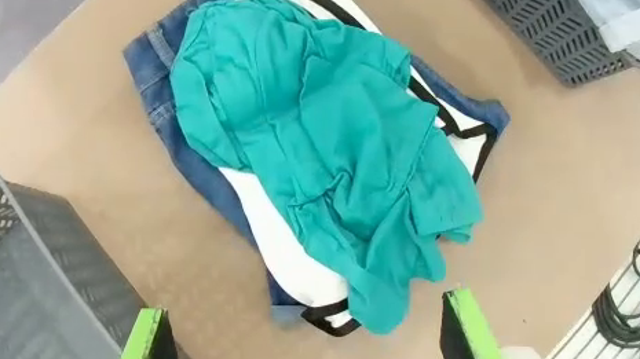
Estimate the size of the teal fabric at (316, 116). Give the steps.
Actual size: about 27.4 cm
Edges: (209, 3), (436, 242)
Size in the image = sqrt((436 - 209)^2 + (242 - 3)^2) = 330 px
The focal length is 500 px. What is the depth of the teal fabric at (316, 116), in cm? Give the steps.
Depth = focal length * actual size / size in the image = 500 * 27.4 / 330 = 41.5 cm
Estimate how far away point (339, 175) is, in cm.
37.1
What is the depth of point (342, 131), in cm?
38.1
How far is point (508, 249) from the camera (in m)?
0.443
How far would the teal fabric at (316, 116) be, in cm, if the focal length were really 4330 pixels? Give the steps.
Depth = focal length * actual size / size in the image = 4330 * 27.4 / 330 = 359.5 cm
